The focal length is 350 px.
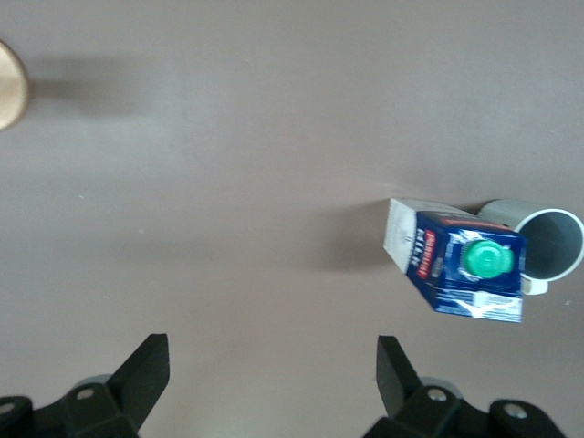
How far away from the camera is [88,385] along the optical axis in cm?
10.9

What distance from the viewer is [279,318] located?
20.40 inches

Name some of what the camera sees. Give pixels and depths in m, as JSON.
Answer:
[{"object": "cup", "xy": [549, 245], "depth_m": 0.426}, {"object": "milk", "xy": [470, 269], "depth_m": 0.285}]

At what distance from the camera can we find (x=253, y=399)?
549mm

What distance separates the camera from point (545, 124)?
44.8 cm

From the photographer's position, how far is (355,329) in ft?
1.696

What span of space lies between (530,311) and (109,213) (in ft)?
2.020

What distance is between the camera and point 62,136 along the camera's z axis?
0.478 metres

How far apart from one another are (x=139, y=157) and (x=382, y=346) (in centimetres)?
44.2

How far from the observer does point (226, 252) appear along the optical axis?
1.644ft

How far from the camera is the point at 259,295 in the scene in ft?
1.681

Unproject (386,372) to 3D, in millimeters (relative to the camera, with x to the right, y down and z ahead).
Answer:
(35, 57, 135)

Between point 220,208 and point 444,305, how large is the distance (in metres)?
0.314

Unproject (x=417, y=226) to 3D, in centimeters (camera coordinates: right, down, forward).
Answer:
(12.6, 0.4, 36.4)

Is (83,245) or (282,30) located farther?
(83,245)

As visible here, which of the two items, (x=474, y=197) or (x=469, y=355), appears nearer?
(x=474, y=197)

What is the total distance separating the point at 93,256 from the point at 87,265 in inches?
0.71

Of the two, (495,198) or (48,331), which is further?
(48,331)
